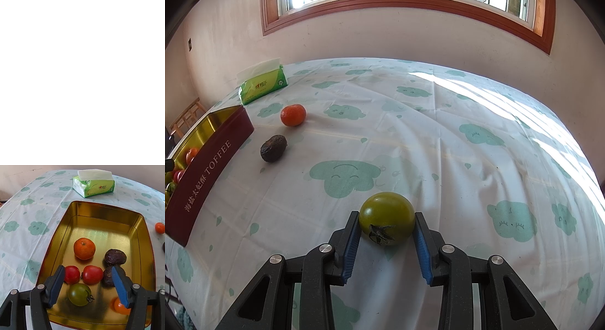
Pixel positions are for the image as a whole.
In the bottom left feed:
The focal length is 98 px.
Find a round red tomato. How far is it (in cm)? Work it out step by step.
Location: (92, 274)
Endpoints: (82, 275), (103, 275)
Apparent span = 103 − 82 = 21 px
Actual span ≈ 3.4 cm
Depth = focal length × actual span ÷ apparent span = 98 × 3.4 ÷ 21 = 15.9 cm
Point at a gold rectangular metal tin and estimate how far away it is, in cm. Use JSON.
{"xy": [144, 235], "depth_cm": 18.6}
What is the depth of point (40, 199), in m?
0.30
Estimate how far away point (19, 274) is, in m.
0.16
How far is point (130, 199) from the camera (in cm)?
32.6
